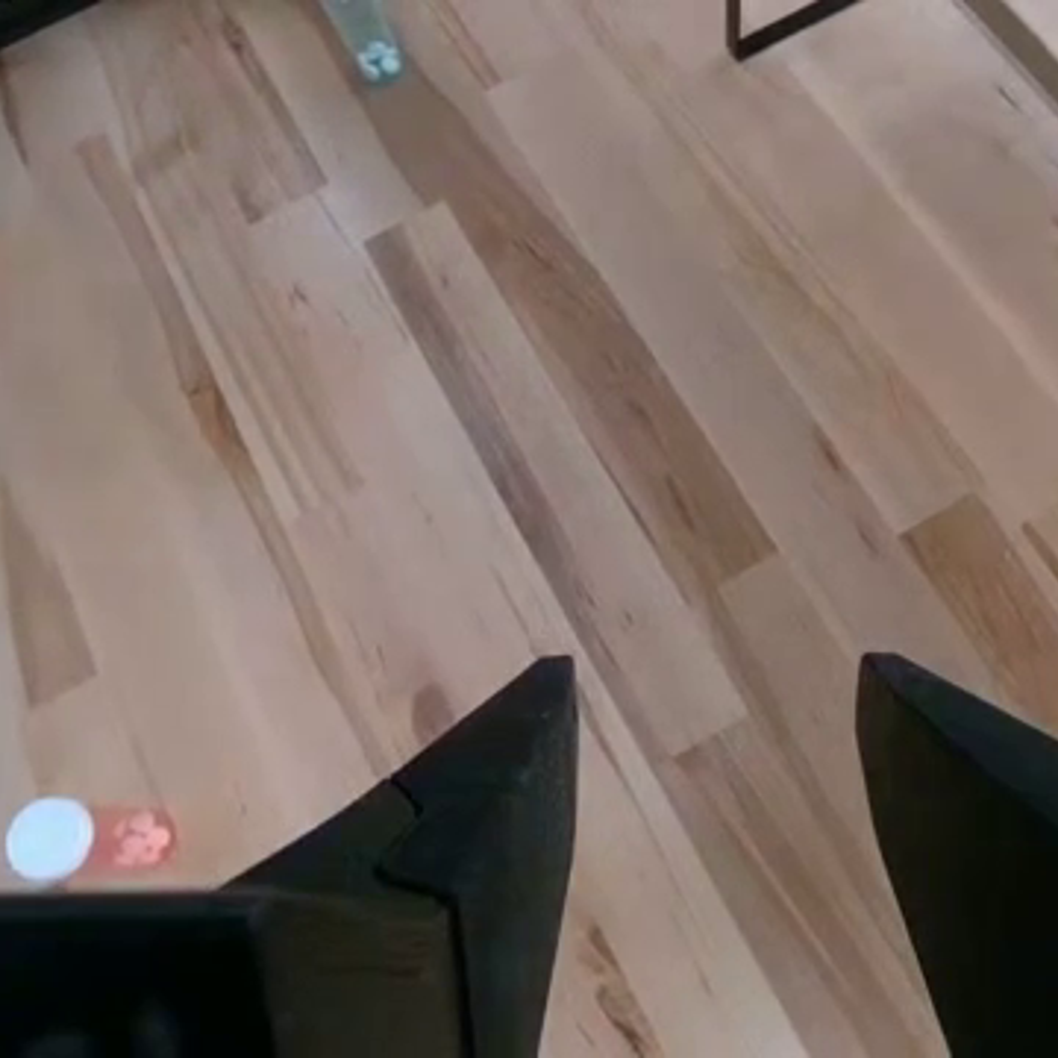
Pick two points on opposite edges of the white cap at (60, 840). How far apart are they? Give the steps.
Actual span ≈ 2.8 cm
Edge pixels: (7, 840), (92, 840)
Span in pixels = 92 − 7 = 85 px
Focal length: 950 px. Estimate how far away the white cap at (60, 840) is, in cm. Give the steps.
Distance = focal length × actual span / span in pixels = 950 × 2.8 / 85 = 31.3 cm
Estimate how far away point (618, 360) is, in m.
0.418
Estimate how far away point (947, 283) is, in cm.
41.8
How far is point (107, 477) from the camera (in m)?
0.418
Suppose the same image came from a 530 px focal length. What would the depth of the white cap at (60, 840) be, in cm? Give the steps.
Distance = focal length × actual span / span in pixels = 530 × 2.8 / 85 = 17.5 cm
